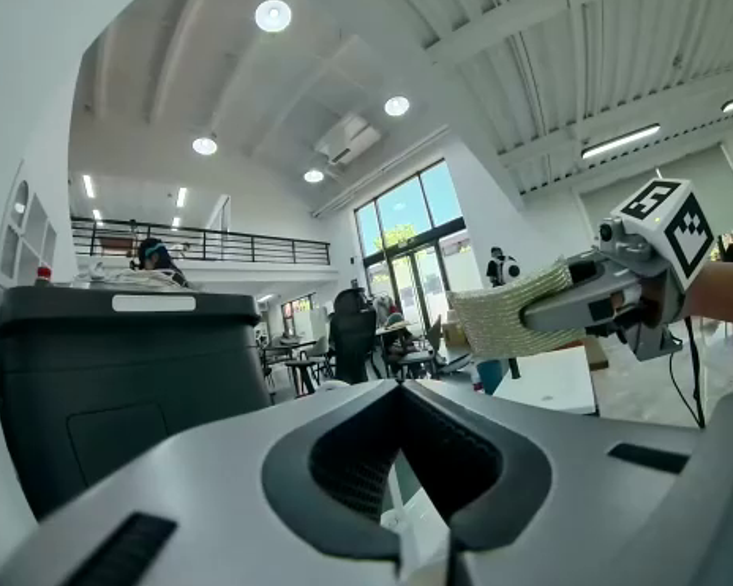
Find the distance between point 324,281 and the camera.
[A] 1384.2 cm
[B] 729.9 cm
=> B
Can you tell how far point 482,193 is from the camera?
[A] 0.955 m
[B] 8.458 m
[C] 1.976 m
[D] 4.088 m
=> D
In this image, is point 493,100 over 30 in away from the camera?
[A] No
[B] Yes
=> B
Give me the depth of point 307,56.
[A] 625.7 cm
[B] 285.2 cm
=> B
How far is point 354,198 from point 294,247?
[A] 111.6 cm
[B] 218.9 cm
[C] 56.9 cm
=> B
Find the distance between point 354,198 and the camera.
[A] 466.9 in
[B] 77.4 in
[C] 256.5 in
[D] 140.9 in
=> C
